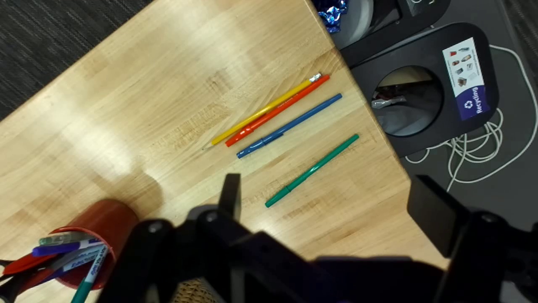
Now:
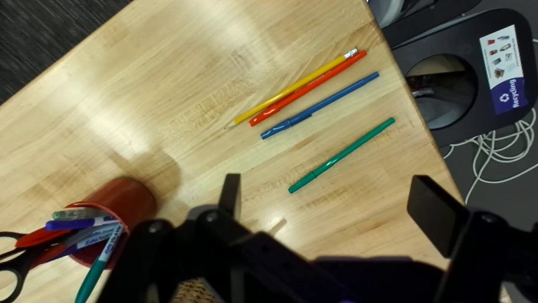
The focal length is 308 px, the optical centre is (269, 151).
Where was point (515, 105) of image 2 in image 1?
[479, 111]
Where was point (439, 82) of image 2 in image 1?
[410, 91]
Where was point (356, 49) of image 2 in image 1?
[320, 73]
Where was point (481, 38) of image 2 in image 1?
[443, 50]
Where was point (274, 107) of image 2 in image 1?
[248, 128]
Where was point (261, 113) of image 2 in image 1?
[236, 134]
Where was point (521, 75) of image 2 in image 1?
[482, 83]
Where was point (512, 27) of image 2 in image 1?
[471, 39]
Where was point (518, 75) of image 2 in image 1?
[479, 83]
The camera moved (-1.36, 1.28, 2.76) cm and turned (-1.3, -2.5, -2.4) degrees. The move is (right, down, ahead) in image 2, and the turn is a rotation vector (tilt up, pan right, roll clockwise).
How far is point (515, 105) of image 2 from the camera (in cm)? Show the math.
In image 1: (479, 111)
Lens distortion: small
Corrected for the turn = (479, 111) rotated by (1.3, 2.5, 2.4) degrees = (502, 112)
Shift in x = 502 − 515 = -13 px
Pixels from centre = 502 − 269 = 233 px
Depth = (focal length × move right − pixels from centre × move ahead) / shift = (308 × (-1.36) − 233 × 2.76) / (-13) = (-418.88 − 643.08) / (-13) = -1061.96 / (-13) = 81.7 cm
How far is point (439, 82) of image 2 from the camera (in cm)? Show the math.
In image 1: (410, 91)
Lens distortion: small
Corrected for the turn = (410, 91) rotated by (1.3, 2.5, 2.4) degrees = (430, 89)
Shift in x = 430 − 439 = -9 px, too small to triangulate
Depth by eye ≈ 99.2 cm
